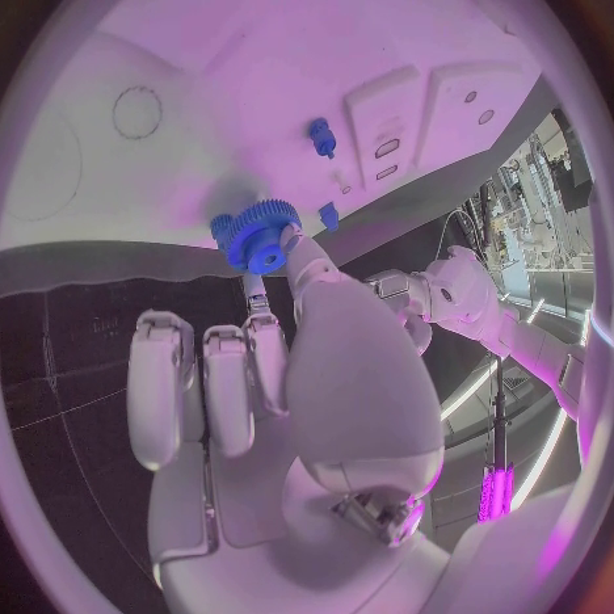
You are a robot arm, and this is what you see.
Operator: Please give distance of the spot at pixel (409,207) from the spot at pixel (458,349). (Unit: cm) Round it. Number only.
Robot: 125
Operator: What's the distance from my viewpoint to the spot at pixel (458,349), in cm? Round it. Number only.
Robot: 104
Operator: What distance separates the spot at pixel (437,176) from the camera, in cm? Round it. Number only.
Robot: 20
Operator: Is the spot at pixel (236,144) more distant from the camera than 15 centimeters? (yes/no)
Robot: No
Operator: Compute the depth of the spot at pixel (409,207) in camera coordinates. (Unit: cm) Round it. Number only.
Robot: 31
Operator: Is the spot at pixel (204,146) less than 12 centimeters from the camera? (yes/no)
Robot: Yes
